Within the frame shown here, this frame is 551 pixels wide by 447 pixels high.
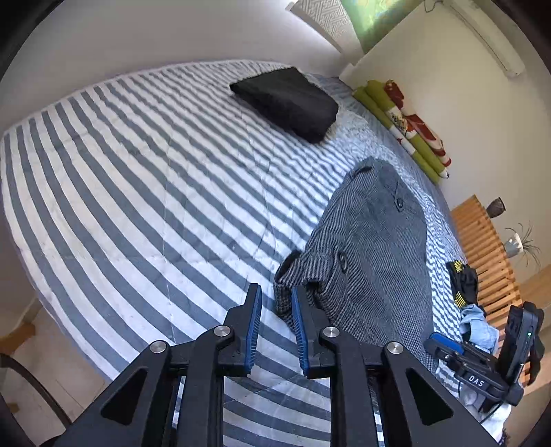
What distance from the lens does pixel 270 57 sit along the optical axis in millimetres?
520

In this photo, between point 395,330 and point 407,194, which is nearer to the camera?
point 395,330

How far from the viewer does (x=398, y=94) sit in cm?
101.1

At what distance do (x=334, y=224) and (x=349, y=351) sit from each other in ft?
0.52

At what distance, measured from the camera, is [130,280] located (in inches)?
4.51

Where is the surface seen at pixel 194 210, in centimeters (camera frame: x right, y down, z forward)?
(-7.0, -1.9, 16.9)

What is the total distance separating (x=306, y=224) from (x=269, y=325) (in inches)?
4.72

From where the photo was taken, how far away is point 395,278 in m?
0.24

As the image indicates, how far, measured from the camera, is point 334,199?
24.3 centimetres

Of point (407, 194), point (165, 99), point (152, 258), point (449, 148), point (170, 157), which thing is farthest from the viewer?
point (449, 148)

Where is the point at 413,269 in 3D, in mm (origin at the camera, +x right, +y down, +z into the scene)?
(209, 56, 273)

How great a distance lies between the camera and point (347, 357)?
6.1 cm

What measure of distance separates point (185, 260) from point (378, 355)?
0.447 feet

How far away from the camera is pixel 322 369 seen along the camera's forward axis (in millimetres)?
61

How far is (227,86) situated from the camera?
31.7 cm

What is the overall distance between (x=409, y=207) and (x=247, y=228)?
36.0 cm

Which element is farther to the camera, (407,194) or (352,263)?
(407,194)
